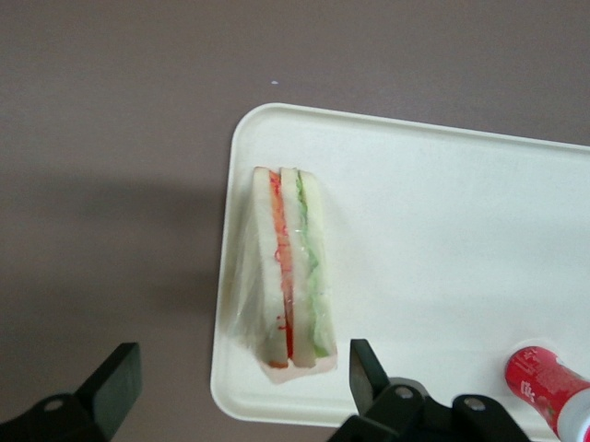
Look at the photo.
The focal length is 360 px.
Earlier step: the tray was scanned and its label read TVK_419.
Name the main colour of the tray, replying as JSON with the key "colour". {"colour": "white"}
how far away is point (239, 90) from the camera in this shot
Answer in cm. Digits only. 27.7
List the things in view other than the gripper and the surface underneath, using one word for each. tray, sandwich, can
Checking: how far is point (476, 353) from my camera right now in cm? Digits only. 32.0
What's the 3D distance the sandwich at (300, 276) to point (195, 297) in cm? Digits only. 11.6
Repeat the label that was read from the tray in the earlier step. TVK_419
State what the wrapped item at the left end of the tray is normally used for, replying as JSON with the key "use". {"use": "eating"}
